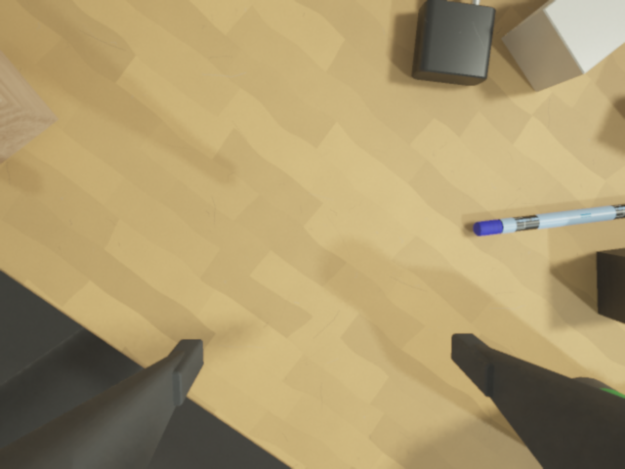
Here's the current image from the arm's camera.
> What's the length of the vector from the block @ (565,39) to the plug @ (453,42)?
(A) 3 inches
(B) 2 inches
(B)
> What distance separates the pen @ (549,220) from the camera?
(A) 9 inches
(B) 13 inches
(A)
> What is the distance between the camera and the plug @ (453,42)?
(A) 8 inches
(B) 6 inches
(A)
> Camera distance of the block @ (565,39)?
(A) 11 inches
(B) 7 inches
(B)
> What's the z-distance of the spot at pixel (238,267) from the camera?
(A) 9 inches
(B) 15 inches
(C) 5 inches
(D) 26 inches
(A)
